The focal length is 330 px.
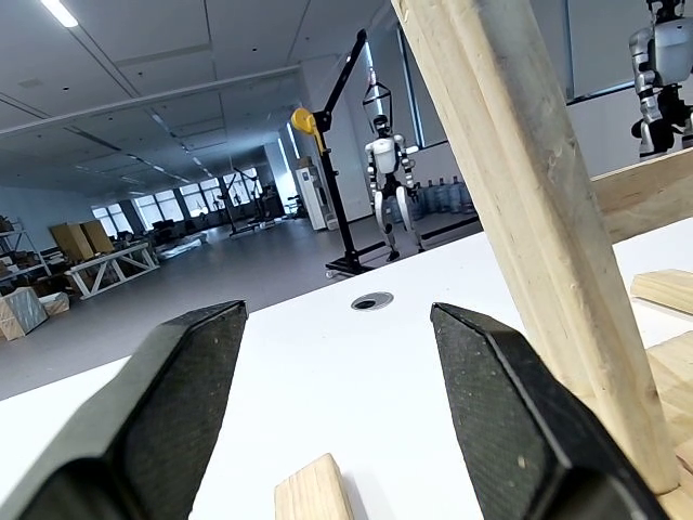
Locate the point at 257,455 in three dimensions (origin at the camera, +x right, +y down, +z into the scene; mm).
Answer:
(-63, 120, 232)

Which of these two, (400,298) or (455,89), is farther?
(400,298)

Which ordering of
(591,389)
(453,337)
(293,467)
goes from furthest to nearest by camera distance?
(293,467) > (591,389) > (453,337)

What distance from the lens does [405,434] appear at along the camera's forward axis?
0.21 m

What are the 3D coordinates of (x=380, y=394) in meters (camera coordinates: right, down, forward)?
(0.027, 0.087, 0.258)

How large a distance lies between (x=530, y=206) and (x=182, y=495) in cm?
11.5

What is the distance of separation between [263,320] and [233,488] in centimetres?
27.3

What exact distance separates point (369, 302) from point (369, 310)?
24 millimetres

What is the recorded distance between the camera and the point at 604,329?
4.13 inches

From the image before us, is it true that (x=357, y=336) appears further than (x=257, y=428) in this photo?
Yes

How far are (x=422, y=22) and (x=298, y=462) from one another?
236 millimetres

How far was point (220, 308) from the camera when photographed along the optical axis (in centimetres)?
8.8

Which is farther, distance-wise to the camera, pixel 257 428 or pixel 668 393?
pixel 257 428

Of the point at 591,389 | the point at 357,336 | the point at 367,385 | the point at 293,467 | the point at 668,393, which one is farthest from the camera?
the point at 357,336

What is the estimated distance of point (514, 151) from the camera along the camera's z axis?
3.72 inches

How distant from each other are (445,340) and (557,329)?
0.05 metres

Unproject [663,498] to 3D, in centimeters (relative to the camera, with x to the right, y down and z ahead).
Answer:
(12.3, 8.3, 12.4)

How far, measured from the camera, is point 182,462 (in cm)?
6.4

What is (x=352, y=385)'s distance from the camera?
0.28 meters

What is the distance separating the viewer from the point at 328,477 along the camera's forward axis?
17.3cm

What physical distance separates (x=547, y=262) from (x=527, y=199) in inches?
0.85

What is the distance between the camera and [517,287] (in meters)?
0.13

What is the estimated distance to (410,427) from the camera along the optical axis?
220 millimetres
